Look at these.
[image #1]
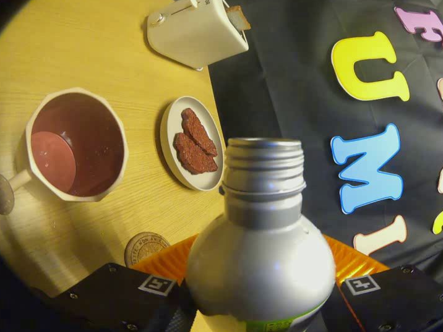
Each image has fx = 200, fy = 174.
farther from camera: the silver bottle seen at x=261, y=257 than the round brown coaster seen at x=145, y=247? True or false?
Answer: False.
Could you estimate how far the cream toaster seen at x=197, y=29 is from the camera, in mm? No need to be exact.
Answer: 295mm.
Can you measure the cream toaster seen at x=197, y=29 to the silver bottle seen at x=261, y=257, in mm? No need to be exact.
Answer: 406mm.
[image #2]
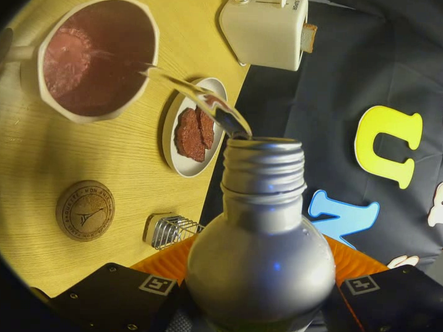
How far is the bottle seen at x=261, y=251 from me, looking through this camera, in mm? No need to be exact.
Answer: 70mm.
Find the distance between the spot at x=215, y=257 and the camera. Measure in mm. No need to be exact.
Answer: 75mm.
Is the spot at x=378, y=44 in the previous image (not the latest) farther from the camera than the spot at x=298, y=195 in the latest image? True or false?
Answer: True.
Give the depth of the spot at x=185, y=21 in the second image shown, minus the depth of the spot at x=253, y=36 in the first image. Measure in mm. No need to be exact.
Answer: -338mm.
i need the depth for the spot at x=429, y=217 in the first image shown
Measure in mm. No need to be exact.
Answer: 527mm.
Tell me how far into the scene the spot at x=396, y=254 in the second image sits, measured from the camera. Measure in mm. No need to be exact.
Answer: 545mm.
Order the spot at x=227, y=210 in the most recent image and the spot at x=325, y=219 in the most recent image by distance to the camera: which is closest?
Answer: The spot at x=227, y=210 in the most recent image.
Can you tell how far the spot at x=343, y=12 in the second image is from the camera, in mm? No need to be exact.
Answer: 521mm.
